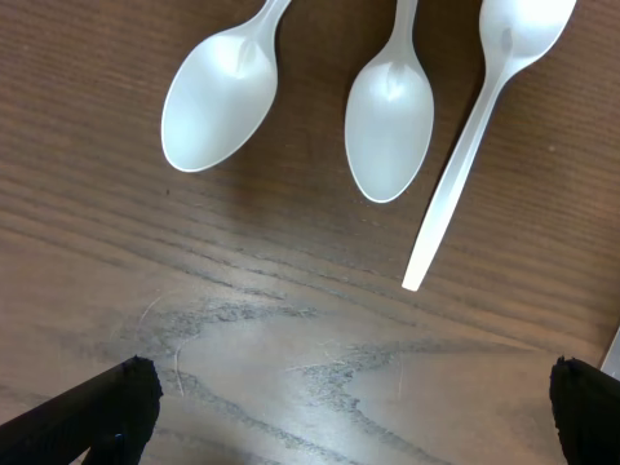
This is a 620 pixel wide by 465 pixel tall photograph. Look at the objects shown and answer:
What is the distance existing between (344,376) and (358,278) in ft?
0.165

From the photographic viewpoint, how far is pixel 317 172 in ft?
0.615

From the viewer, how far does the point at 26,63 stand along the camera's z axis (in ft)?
0.589

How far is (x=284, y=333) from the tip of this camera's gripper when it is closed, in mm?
109

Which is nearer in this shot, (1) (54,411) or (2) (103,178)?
(1) (54,411)

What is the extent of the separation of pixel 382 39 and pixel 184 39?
0.272 feet

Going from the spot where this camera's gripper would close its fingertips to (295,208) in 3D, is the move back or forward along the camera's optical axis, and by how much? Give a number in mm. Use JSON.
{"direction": "forward", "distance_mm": 95}

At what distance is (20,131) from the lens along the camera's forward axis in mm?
184

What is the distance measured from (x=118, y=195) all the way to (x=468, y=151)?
156 millimetres

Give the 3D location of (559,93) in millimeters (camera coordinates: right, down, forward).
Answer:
(115, -64, 181)

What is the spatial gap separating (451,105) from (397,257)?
0.241 ft

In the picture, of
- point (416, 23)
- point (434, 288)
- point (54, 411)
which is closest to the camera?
point (54, 411)

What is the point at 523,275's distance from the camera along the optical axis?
0.196 m

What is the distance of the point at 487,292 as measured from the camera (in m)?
0.198

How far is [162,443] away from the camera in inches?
8.29

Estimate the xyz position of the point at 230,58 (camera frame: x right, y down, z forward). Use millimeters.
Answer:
(-31, -70, 172)

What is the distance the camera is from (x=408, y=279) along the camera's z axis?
19.6cm

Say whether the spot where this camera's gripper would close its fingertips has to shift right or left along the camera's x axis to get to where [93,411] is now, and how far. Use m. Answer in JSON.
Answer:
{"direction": "left", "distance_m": 0.046}

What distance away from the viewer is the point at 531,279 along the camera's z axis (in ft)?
0.646

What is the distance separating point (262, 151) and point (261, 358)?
97mm

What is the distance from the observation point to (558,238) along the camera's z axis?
0.193m

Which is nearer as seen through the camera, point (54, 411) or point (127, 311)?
point (54, 411)

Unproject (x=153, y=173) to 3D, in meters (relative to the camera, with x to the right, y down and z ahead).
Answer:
(-0.067, -0.025, 0.187)

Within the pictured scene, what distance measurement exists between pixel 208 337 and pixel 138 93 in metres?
0.111

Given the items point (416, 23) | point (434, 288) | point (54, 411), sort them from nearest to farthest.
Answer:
point (54, 411) → point (416, 23) → point (434, 288)

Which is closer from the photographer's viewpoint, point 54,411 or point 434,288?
point 54,411

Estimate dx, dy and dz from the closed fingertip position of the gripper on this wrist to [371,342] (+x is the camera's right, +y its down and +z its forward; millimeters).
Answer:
(22, 20, 107)
